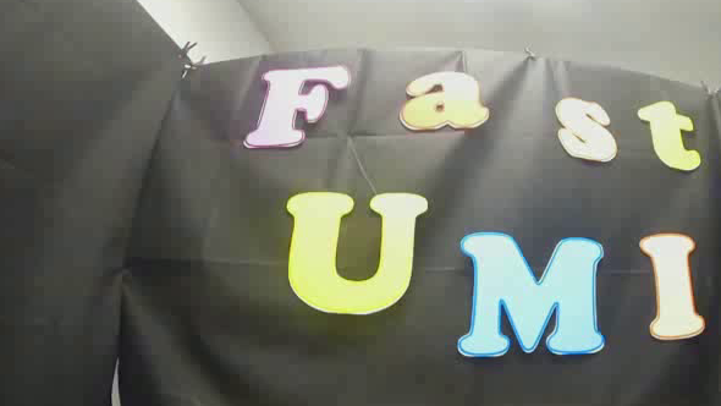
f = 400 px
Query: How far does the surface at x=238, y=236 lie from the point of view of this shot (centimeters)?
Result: Approx. 89.2 centimeters.
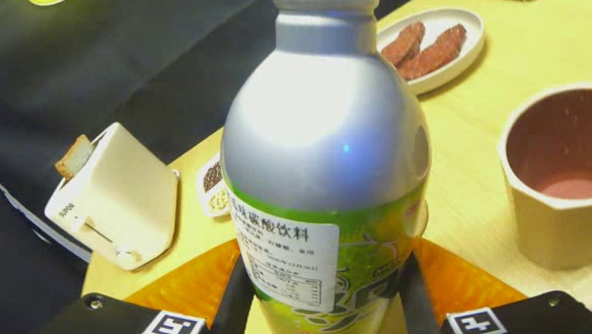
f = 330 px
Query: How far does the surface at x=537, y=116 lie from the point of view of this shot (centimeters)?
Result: Approx. 14.7 centimeters.
